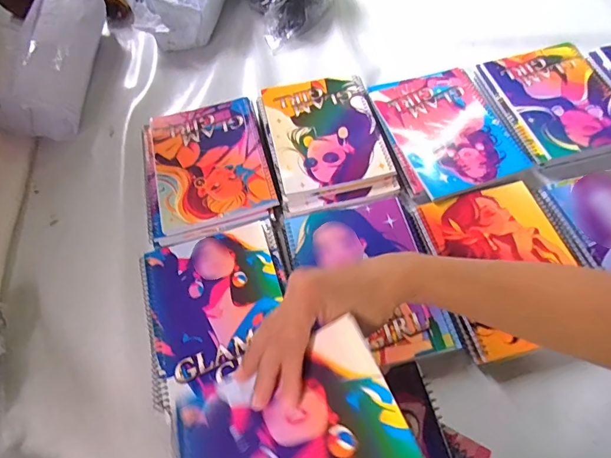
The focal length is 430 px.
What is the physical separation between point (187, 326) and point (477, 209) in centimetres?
37.3

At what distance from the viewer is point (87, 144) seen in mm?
639

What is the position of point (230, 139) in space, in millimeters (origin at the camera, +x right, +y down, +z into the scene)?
(-104, -124, 595)

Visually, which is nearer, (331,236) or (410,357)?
(410,357)

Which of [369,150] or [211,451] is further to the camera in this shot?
[369,150]

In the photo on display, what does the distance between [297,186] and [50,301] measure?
1.090 feet

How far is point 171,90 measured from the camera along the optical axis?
0.683 m

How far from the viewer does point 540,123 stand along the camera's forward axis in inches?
22.86

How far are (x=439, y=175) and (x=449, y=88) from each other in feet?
0.520

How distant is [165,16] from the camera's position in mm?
677

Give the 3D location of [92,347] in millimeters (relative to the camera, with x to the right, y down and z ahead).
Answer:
(-243, 135, 488)

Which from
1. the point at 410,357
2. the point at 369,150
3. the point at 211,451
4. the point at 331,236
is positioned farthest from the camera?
the point at 369,150

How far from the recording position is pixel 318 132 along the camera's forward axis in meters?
0.595

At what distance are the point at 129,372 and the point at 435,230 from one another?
0.384m

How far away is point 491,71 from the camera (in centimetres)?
63.5

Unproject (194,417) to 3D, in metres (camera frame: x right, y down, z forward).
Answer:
(-0.078, 0.133, 0.301)

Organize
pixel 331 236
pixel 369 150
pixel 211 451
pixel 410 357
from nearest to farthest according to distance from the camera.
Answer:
pixel 211 451 < pixel 410 357 < pixel 331 236 < pixel 369 150

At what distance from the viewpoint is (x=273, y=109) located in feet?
2.019

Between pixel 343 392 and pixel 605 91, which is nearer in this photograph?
pixel 343 392

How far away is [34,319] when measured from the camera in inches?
20.05

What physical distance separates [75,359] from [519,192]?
1.861ft

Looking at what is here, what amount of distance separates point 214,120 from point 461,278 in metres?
0.438

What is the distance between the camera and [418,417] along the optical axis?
31.9 cm
